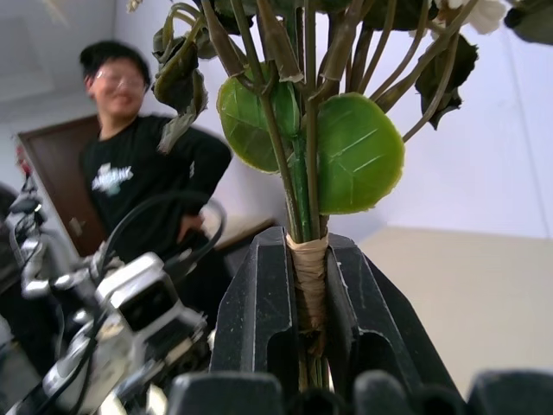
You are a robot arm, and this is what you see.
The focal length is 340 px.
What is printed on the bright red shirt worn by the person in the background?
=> The shirt is black, not red; it has light-coloured lettering and a graphic.
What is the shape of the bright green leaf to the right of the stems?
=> Broad and rounded.
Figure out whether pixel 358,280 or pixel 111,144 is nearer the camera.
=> Pixel 358,280
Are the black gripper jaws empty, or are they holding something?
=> They are holding something.
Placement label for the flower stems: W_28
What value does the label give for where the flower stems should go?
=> W_28
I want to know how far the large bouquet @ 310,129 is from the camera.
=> About 7.5 cm
